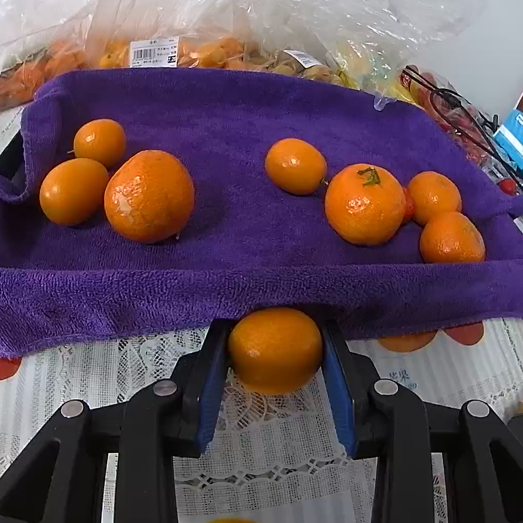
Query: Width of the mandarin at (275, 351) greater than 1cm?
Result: Yes
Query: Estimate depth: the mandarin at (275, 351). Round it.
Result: About 4in
